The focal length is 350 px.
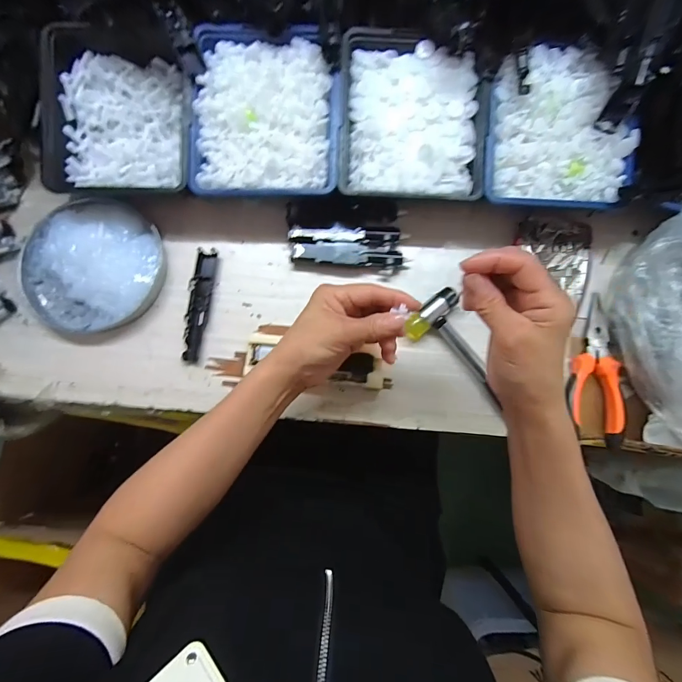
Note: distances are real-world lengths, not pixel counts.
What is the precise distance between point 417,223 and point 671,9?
260mm

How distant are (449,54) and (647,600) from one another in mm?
1044

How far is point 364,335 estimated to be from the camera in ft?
0.89

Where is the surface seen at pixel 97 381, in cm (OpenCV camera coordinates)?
(-25.5, 4.2, 37.0)

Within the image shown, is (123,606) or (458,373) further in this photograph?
(458,373)

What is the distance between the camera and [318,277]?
0.39 m

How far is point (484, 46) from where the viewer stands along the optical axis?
0.35m

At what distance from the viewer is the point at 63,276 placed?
37.3cm

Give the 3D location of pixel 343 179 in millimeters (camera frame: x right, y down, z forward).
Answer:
(2, -159, 349)

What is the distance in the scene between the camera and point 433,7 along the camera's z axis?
33.3cm

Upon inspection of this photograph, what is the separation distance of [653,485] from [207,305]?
562mm

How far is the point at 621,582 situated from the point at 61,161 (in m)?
0.62

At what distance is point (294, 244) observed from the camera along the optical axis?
379 millimetres

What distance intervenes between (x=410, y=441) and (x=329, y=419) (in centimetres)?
14.9

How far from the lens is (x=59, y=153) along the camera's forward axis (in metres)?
0.35

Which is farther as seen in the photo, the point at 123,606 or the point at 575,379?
the point at 575,379

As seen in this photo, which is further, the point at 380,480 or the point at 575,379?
the point at 380,480

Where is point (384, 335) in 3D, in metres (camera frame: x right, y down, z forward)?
(0.034, -0.004, 0.275)

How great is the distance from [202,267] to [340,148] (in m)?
0.19

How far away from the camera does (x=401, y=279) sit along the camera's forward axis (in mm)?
399

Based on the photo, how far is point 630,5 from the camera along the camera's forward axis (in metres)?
0.31
